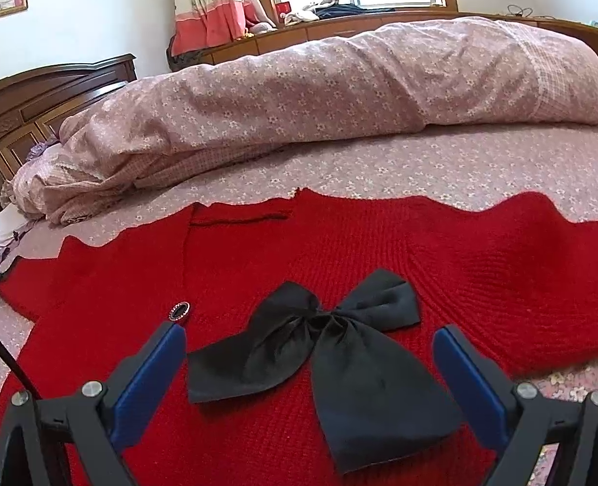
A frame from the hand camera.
Q1. What's the length of the vector from the spot at pixel (322,86) to the spot at pixel (161,53)? [centimeters] Roughly is fine. Format: JSON
A1. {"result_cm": 231}

Q2. Does the spot at pixel (494,171) appear deeper in the image than the spot at pixel (546,310)? Format: JSON
A2. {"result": true}

Q3. How much farther off is the spot at pixel (322,86) than the spot at pixel (240,428)? [centimeters] Roughly is fine. Format: JSON
A3. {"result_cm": 24}

Q4. How far does the spot at pixel (161,53) lie from the point of view of this shot? [centimeters] Roughly is fine. Format: JSON
A4. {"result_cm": 188}

Q5. If I'm looking through this camera, how far away is the spot at pixel (155,53)? [centimeters] Roughly is fine. Format: JSON
A5. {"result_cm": 182}

Q6. How far is the spot at pixel (229,120) from me, looking through this camera? [centimeters] Roughly is fine. Format: JSON
A6. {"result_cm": 41}

Q7. In three-dimensional space, how far apart are the spot at pixel (494,171) and the spot at pixel (546,310)? [centimeters] Roughly is fine. Format: JSON
A7. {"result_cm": 21}

